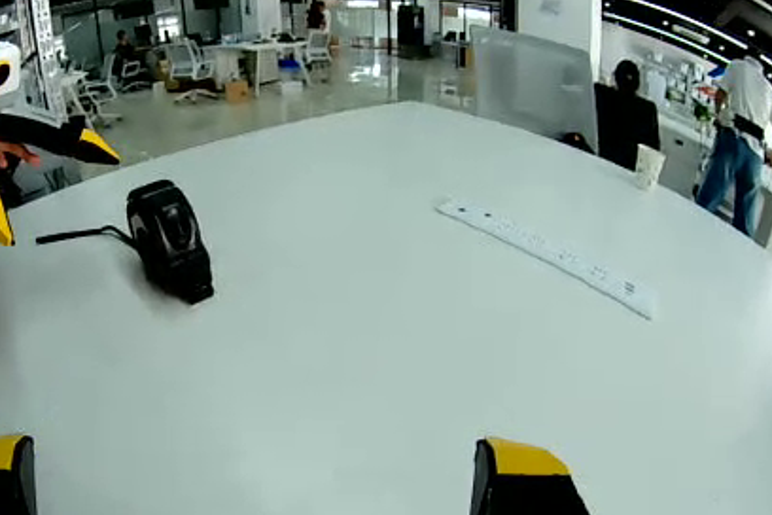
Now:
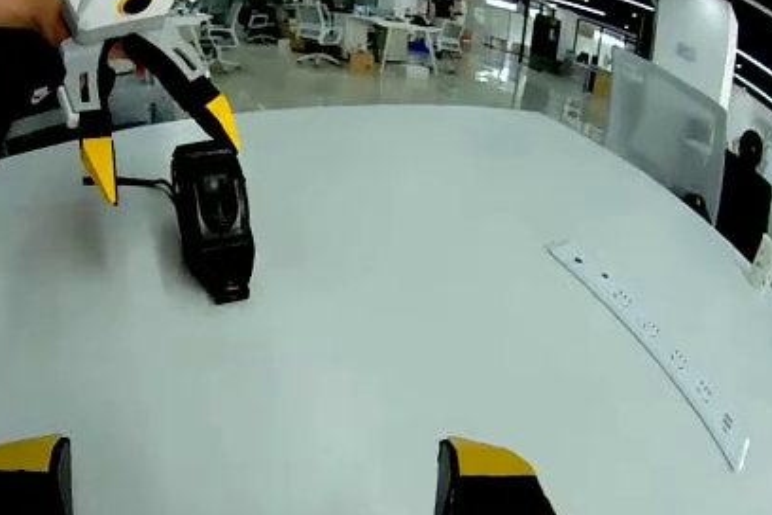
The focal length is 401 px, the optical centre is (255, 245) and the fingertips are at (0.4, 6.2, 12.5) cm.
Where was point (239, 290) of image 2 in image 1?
[206, 289]
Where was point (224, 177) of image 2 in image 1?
[177, 204]
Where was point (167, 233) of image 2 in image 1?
[130, 265]
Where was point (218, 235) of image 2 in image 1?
[180, 252]
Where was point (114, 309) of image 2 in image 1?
[106, 331]
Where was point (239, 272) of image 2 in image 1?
[202, 277]
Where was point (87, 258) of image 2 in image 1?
[62, 302]
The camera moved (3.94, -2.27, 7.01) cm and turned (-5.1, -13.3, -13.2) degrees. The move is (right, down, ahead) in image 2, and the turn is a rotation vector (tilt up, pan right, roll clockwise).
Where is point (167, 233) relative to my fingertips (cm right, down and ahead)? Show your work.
In image 1: (130, 265)
Lens distortion: too large to triangulate
Depth by eye: about 32.9 cm
Right of the camera = (x - centre x) * depth / focal length = (167 - 255) * 32.9 / 401 = -7.2 cm
Down from the camera = (y - centre y) * depth / focal length = (233 - 245) * 32.9 / 401 = -1.0 cm
Offset = (right, down, depth) - fingertips = (-7.2, -1.0, 32.9) - (0.4, 6.2, 12.5) = (-7.6, -7.2, 20.4) cm
Between the fingers? no
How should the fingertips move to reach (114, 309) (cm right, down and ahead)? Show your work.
In image 1: (106, 331)
Lens distortion: small
With the camera's turn undone = (106, 331) rotated by (5.1, 13.3, 13.2) degrees = (195, 267)
Shift in x = 195 - 114 = 81 px
Pixels from centre = 195 - 255 = -60 px
Depth = (focal length * move right - pixels from centre * move ahead) / shift = (401 * 3.94 - (-60) * 7.01) / 81 = (1579.94 - (-420.6)) / 81 = 2000.54 / 81 = 24.7 cm
Right of the camera: about -9.1 cm
Down from the camera: about 4.2 cm
Offset = (right, down, depth) - fingertips = (-9.1, 4.2, 24.7) - (0.4, 6.2, 12.5) = (-9.5, -2.0, 12.2) cm
Between the fingers? no
